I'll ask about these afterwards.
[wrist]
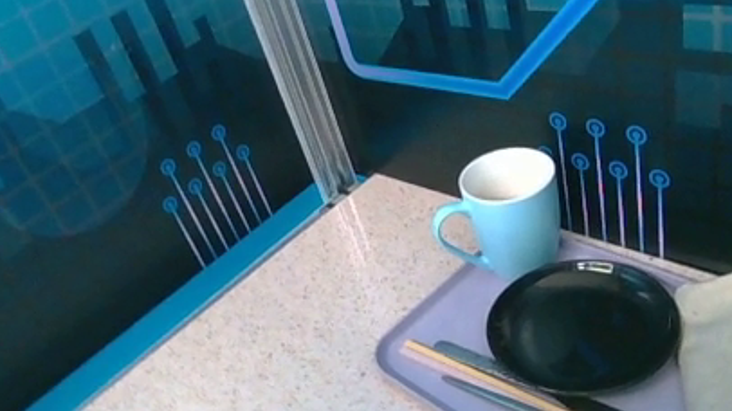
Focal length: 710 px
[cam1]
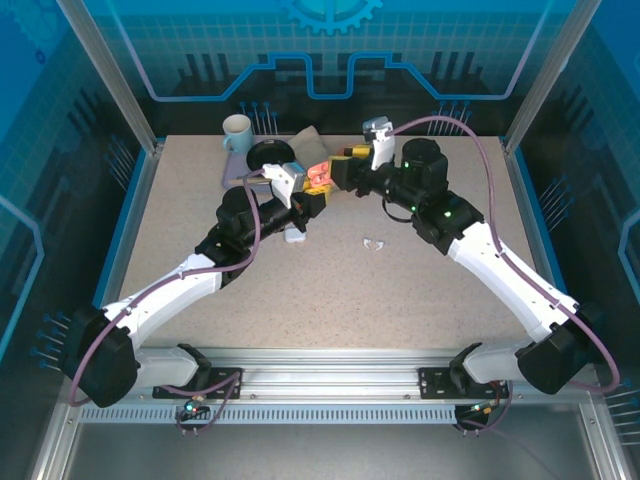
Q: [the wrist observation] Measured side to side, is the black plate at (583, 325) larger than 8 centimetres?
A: Yes.
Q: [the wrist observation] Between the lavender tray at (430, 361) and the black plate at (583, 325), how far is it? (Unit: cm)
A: Roughly 13.1 centimetres.
